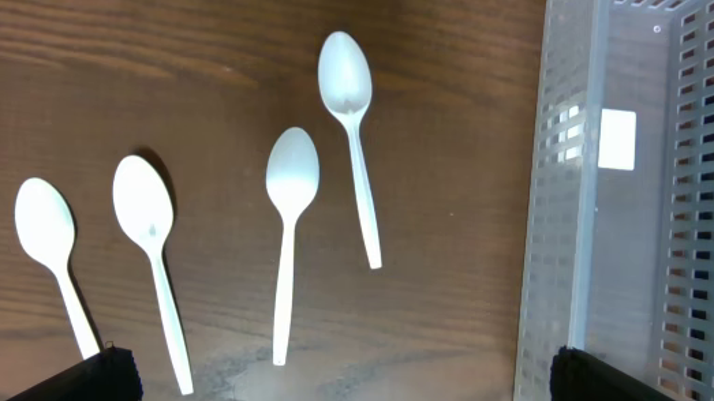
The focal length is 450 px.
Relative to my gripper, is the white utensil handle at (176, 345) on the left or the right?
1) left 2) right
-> 1
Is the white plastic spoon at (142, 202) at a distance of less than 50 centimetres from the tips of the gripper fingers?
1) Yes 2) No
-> 1
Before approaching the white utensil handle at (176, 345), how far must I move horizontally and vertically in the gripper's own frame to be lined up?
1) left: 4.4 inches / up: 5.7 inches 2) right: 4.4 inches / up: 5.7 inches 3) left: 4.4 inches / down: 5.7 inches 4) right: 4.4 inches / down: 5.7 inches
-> 3
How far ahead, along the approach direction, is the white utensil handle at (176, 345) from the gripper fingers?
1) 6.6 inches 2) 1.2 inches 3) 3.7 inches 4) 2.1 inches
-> 1
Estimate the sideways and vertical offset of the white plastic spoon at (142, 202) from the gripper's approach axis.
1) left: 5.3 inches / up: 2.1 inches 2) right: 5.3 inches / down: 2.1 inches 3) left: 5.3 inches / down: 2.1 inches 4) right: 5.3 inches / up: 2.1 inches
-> 3
